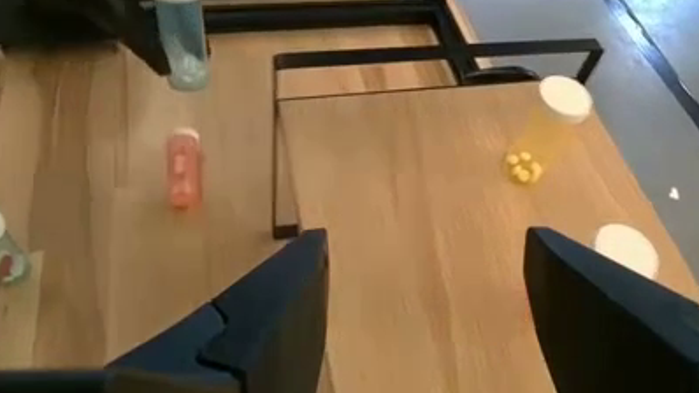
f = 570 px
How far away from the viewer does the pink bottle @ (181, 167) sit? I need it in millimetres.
448 millimetres
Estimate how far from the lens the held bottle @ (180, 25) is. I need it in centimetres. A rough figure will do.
28 centimetres
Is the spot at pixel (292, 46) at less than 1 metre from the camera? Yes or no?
Yes
